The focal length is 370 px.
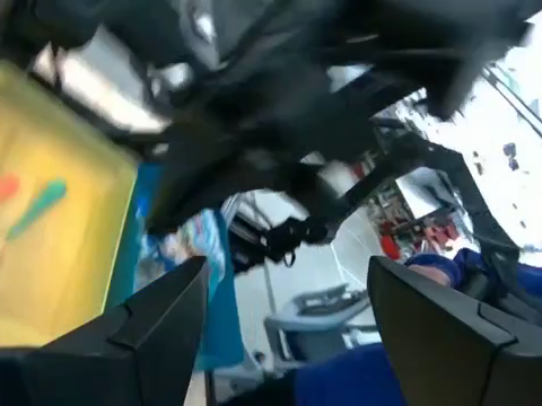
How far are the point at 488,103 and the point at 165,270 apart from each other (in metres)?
4.13

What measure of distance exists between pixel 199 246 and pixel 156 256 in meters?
0.07

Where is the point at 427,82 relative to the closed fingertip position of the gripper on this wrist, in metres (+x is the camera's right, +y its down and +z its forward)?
(0.057, -0.069, 0.042)

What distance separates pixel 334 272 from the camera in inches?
146.86

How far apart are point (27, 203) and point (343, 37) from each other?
1.262ft

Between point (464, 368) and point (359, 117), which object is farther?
point (359, 117)

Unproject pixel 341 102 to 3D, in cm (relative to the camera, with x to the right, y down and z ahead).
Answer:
(3.2, -4.6, 16.7)

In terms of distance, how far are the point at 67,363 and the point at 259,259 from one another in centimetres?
78.0

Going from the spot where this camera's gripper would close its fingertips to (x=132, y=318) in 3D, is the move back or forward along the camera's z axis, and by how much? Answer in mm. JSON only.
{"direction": "back", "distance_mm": 43}

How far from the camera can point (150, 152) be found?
0.52m

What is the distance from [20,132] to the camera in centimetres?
41.6

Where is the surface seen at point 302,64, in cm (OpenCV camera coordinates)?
(1.3, -6.0, 15.8)

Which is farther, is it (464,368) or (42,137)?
(42,137)

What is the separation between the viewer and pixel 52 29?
14.61 inches

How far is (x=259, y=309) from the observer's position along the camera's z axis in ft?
7.49

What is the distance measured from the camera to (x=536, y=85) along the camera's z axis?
337.8 cm

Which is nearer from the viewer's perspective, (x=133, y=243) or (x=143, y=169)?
(x=133, y=243)

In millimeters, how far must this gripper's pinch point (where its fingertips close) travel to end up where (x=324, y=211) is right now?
142

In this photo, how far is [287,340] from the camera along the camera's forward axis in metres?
1.40

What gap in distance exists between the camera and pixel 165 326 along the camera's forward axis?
0.226ft

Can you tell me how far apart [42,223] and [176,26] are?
1.027 ft

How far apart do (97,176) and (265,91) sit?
378mm

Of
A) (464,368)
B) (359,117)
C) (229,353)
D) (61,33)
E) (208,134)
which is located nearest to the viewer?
(464,368)

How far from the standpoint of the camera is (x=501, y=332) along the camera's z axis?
0.210ft

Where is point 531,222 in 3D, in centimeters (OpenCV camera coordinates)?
(227.2, 17.3, 325.2)

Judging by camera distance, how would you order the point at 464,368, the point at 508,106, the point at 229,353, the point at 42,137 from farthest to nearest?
the point at 508,106 > the point at 229,353 > the point at 42,137 > the point at 464,368

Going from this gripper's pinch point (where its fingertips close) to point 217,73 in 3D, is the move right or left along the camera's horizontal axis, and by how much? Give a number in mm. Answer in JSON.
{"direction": "left", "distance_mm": 32}
